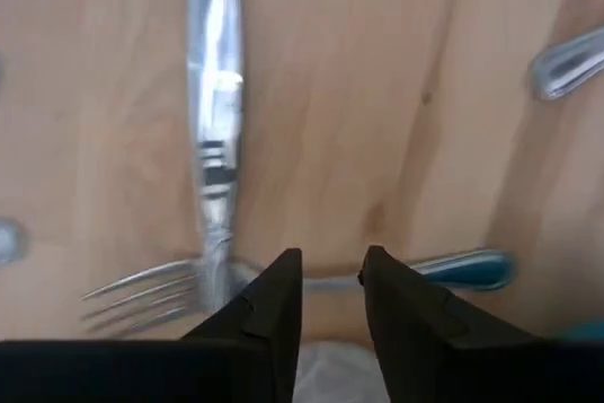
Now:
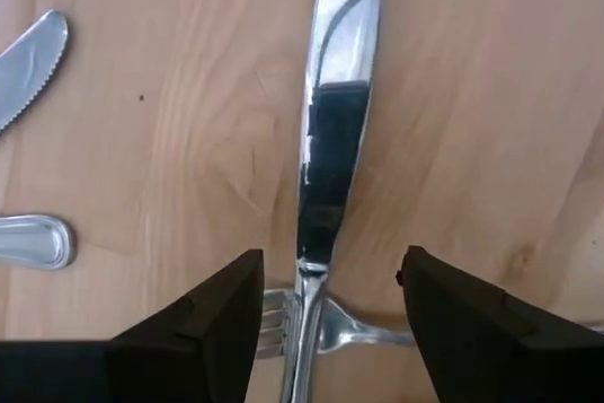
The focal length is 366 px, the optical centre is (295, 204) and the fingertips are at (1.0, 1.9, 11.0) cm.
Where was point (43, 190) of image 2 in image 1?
out of view
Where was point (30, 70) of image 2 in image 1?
out of view
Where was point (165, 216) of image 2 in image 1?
[93, 207]
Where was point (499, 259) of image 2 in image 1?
[362, 215]
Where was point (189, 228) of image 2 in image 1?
[115, 214]
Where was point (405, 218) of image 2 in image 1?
[286, 190]
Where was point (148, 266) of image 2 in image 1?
[86, 251]
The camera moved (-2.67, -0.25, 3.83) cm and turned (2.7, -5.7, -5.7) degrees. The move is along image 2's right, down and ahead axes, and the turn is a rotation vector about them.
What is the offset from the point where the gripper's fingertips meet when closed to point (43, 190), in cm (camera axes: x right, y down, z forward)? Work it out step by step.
In image 1: out of view, so can't triangulate
Depth by eye ≈ 13.6 cm
Right of the camera = (x - centre x) · depth / focal length = (43 - 295) · 13.6 / 366 = -9.4 cm
Down from the camera = (y - centre y) · depth / focal length = (190 - 204) · 13.6 / 366 = -0.5 cm
From the fingertips = (right, down, depth) - fingertips = (-9.4, -0.5, 13.6) - (1.0, 1.9, 11.0) = (-10.4, -2.4, 2.6) cm
Between the fingers? no
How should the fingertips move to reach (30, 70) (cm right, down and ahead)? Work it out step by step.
In image 1: out of view, so can't triangulate
Depth by eye ≈ 12.6 cm
Right of the camera = (x - centre x) · depth / focal length = (30 - 295) · 12.6 / 366 = -9.1 cm
Down from the camera = (y - centre y) · depth / focal length = (70 - 204) · 12.6 / 366 = -4.6 cm
From the fingertips = (right, down, depth) - fingertips = (-9.1, -4.6, 12.6) - (1.0, 1.9, 11.0) = (-10.1, -6.5, 1.6) cm
Between the fingers? no
